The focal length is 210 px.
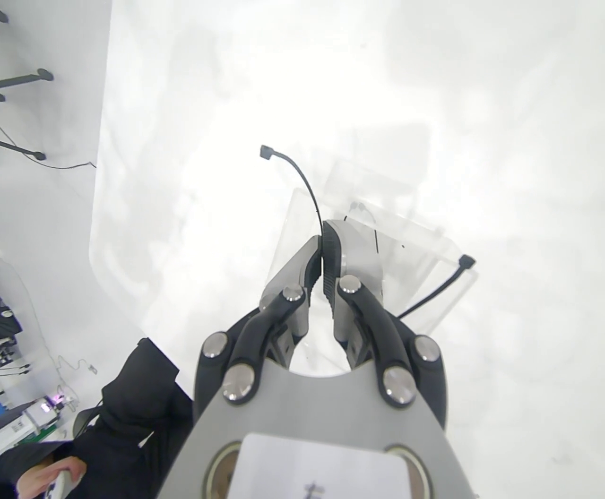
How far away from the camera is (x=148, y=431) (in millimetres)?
717

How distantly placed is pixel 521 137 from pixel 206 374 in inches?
6.59

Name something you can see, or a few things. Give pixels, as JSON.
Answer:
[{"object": "clear acrylic box", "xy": [415, 221]}, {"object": "thin black plastic zip tie", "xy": [267, 152]}]

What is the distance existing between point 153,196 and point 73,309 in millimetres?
3067

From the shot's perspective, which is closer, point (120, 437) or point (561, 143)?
point (561, 143)

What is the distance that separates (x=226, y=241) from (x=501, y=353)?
0.220m

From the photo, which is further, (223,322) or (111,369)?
(111,369)

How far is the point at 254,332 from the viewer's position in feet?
0.235

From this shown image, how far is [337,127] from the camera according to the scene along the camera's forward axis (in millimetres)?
133

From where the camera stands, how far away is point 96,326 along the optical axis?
2.000 meters

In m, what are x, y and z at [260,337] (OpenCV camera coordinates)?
(-0.020, 0.035, 0.070)

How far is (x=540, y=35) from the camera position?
9.3cm

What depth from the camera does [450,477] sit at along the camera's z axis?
0.141ft

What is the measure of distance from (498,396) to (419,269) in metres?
0.101

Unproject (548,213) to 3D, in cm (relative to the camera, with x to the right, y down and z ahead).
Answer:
(11.7, -1.0, 10.8)

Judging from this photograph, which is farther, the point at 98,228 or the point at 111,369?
the point at 111,369

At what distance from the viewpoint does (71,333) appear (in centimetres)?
227.8

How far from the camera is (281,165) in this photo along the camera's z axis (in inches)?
6.04
